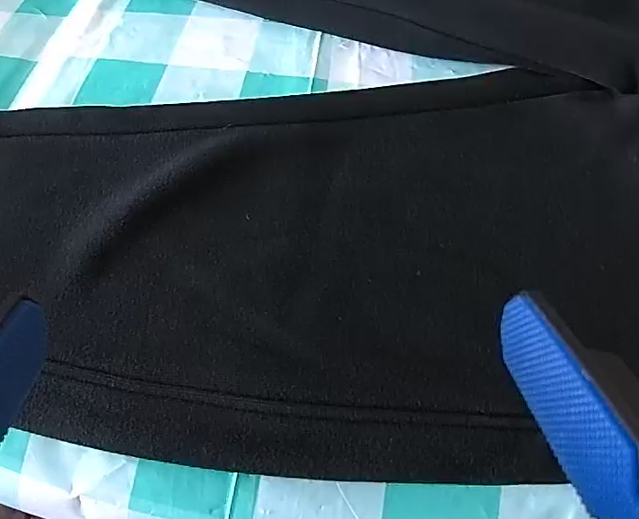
For the point at 4,159 and the point at 488,512, which is farther from the camera?
the point at 4,159
From the camera, how far is the point at 171,428?
around 256 mm
Depth to the point at 192,84, please.
around 355 mm
Calculate the distance from the point at 181,296 to the point at 4,159.
around 154 mm
